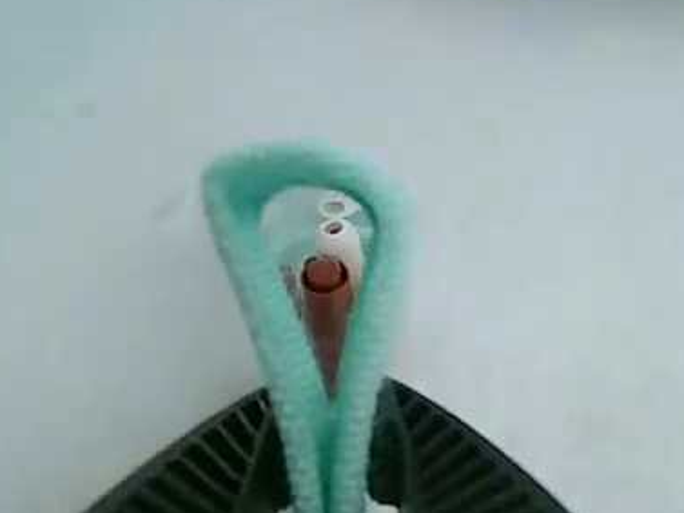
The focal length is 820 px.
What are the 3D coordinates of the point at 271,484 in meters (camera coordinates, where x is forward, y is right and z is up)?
(0.117, -0.010, -0.033)

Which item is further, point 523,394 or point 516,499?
point 523,394

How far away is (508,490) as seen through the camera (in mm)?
102

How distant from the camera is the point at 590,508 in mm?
337

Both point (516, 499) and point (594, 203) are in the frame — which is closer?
point (516, 499)

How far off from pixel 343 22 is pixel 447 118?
97mm

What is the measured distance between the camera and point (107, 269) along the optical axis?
0.457 meters

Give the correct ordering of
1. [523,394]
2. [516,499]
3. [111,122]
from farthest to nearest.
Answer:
1. [111,122]
2. [523,394]
3. [516,499]

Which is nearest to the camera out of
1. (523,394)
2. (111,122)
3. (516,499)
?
(516,499)

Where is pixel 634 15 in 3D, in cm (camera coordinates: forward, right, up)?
(43.3, 15.6, 12.9)

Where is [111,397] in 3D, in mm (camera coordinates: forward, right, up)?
(423, -117, -72)

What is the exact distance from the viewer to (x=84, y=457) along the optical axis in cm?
41.2

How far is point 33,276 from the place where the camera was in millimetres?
468

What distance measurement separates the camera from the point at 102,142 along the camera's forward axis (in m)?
0.497

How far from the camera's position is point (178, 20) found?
0.523 metres

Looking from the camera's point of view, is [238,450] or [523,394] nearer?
[238,450]

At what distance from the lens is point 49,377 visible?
437mm

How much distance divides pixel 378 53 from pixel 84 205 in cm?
19.1

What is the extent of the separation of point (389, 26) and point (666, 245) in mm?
204

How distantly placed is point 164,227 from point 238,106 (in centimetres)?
8.4

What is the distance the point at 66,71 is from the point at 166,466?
1.549 ft

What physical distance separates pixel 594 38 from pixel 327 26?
0.507 ft

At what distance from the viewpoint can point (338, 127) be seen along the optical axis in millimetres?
455
